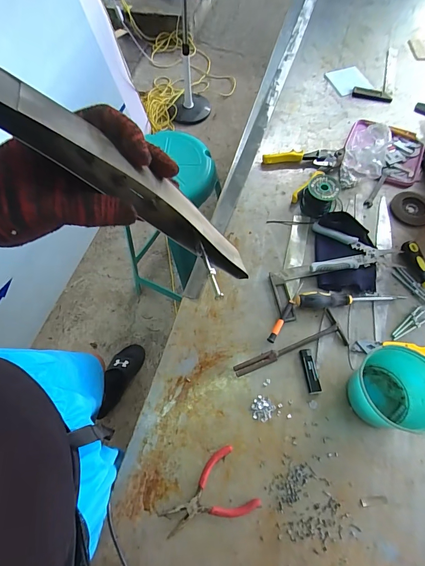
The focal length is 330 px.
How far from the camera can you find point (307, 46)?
3.530 feet

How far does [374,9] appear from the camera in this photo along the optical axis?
1.194 metres

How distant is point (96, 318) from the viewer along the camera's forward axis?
4.879 ft

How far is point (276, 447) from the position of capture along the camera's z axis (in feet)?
1.848

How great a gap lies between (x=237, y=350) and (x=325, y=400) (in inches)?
7.15

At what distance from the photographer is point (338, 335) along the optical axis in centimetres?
64.4

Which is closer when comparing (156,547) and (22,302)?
(156,547)

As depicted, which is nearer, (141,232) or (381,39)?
(381,39)

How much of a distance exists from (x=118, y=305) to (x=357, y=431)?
117.0 cm

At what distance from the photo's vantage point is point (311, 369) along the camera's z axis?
0.613 meters

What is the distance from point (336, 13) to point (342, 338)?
1.207 meters

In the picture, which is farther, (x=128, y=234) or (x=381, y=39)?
(x=128, y=234)

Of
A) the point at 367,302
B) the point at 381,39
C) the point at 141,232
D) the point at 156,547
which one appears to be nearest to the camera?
the point at 156,547

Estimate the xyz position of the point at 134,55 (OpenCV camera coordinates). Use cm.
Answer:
(-53.0, -155.5, 223.9)

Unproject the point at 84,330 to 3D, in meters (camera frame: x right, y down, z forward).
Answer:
(-0.573, 0.210, 1.464)

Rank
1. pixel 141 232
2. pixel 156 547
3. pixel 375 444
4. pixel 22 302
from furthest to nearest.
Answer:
1. pixel 141 232
2. pixel 22 302
3. pixel 375 444
4. pixel 156 547

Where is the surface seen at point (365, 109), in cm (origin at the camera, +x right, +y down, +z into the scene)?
(43.3, -49.0, 92.8)

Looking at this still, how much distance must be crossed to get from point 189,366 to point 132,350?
2.678 ft

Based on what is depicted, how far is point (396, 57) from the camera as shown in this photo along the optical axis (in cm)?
104.0

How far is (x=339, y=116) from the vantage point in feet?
3.026

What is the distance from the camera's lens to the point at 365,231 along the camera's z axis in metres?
0.736

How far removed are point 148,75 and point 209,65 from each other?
44.6 centimetres

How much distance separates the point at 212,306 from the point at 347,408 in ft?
1.030
